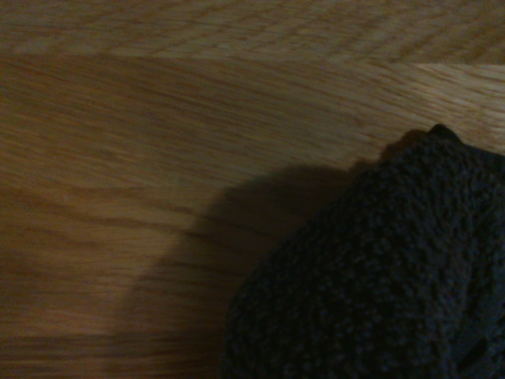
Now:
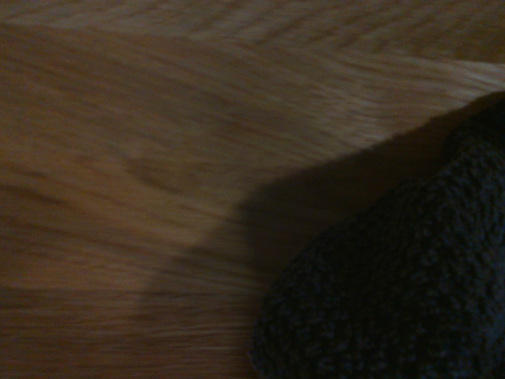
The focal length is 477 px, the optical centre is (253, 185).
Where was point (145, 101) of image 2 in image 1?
[288, 127]
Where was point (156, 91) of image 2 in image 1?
[297, 117]
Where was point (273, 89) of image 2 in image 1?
[409, 107]
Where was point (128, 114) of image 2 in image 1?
[272, 141]
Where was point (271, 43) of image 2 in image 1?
[402, 62]
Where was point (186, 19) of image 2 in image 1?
[319, 44]
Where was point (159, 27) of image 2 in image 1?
[294, 53]
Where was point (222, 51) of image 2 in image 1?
[357, 73]
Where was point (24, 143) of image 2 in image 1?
[176, 176]
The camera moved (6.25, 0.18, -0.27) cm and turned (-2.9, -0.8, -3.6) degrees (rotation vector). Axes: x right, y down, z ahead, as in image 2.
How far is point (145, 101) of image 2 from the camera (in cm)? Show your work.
Match in image 1: (288, 127)
Lens distortion: small
Corrected for the turn = (288, 127) rotated by (2.9, 0.8, 3.6) degrees = (299, 105)
Parallax in x = 299 - 145 = 154 px
Pixels from centre = 299 - 253 = 46 px
Depth = (focal length * move right - pixels from centre * move ahead) / parallax = (477 * 6.25 - 46 * (-0.27)) / 154 = (2981.25 - (-12.42)) / 154 = 2993.67 / 154 = 19.4 cm
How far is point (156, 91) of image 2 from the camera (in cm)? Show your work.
Match in image 1: (297, 117)
Lens distortion: small
Corrected for the turn = (297, 117) rotated by (2.9, 0.8, 3.6) degrees = (309, 95)
Parallax in x = 309 - 156 = 153 px
Pixels from centre = 309 - 253 = 56 px
Depth = (focal length * move right - pixels from centre * move ahead) / parallax = (477 * 6.25 - 56 * (-0.27)) / 153 = (2981.25 - (-15.12)) / 153 = 2996.37 / 153 = 19.6 cm
